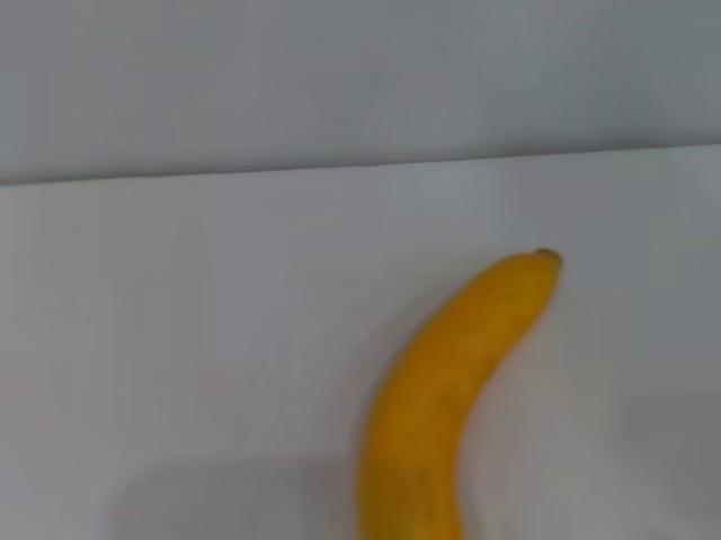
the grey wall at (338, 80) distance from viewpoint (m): 0.37
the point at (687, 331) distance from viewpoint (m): 0.36
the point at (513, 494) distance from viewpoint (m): 0.30
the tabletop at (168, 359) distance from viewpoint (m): 0.33
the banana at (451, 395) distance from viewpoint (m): 0.30
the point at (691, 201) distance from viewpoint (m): 0.41
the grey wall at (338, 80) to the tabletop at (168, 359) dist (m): 0.17
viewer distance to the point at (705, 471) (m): 0.31
